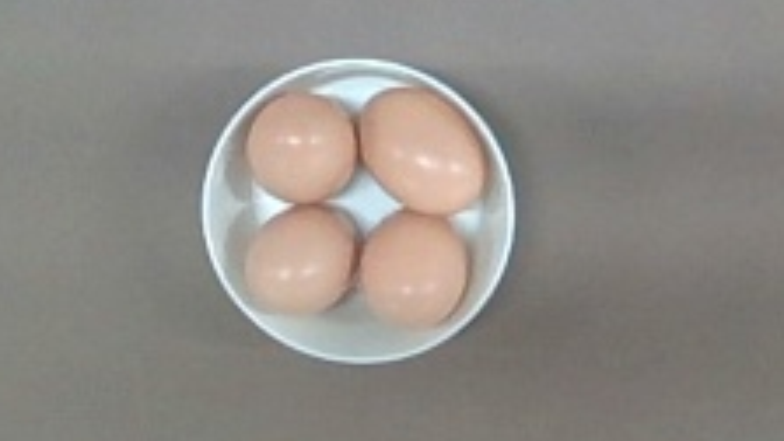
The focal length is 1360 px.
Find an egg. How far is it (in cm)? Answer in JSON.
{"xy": [421, 148], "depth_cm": 51.6}
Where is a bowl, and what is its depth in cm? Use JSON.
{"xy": [351, 334], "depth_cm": 53.9}
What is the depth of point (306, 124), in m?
0.513
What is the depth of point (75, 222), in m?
0.569
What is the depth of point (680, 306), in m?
0.573
